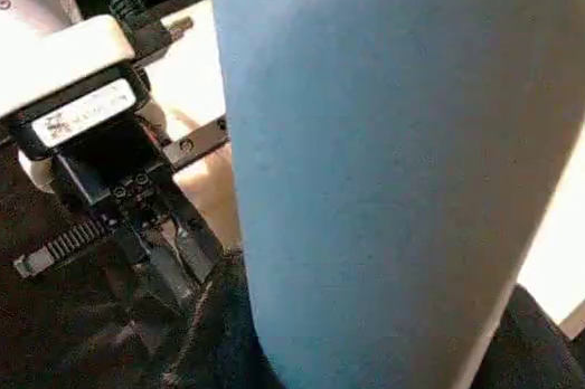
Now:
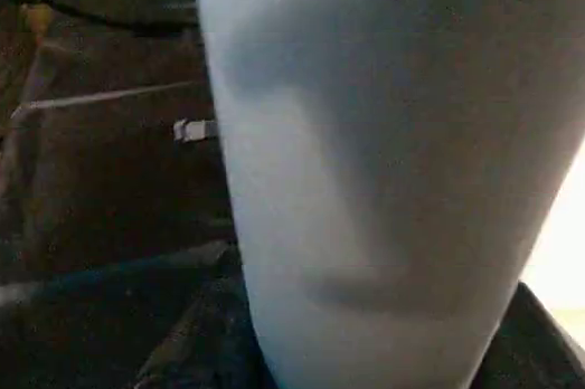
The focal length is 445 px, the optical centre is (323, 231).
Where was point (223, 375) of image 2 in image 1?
on the gripper
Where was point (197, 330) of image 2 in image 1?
on the gripper
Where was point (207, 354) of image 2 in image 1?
on the gripper
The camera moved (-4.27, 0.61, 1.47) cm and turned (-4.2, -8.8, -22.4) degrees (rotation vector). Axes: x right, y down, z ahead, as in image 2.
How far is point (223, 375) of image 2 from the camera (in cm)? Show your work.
In image 1: it moves with the camera, so can't triangulate
Estimated depth ~ 6.6 cm
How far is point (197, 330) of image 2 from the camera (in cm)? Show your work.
In image 1: it moves with the camera, so can't triangulate
Estimated depth ~ 7.0 cm
